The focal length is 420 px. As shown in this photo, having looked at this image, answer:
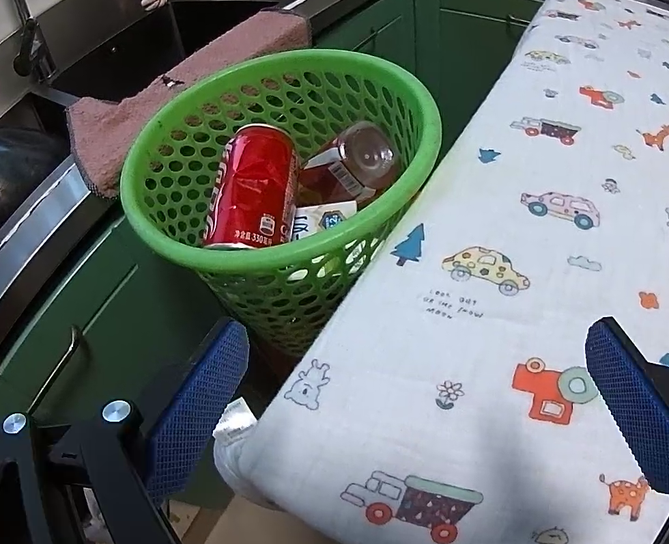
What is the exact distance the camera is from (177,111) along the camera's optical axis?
376 millimetres

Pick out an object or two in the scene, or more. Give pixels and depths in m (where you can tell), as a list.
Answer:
- white paper carton (322, 219)
- sink (209, 20): 0.695 m
- pink towel (189, 82)
- red soda can (254, 191): 0.293 m
- green perforated basket (196, 143): 0.408 m
- white cloth (653, 239): 0.216 m

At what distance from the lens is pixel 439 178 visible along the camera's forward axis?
279 mm

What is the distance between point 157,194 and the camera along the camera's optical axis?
1.170 ft

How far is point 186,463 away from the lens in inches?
3.34

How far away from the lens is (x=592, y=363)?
0.100 metres

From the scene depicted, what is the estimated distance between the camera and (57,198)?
0.370 m

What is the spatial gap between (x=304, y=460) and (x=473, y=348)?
102 mm

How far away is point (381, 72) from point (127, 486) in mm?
378

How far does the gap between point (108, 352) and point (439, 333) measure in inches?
16.11

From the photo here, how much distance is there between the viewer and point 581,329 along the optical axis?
0.648 feet

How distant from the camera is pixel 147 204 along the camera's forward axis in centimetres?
33.6

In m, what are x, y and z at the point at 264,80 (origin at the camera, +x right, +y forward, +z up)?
(-0.081, 0.410, 0.196)

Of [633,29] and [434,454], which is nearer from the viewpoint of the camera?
[434,454]

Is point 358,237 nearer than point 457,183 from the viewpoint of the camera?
Yes

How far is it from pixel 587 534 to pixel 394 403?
0.115m

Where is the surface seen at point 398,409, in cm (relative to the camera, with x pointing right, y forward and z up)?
(2.8, 19.6, -6.7)

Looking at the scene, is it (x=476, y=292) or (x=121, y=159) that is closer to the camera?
(x=476, y=292)
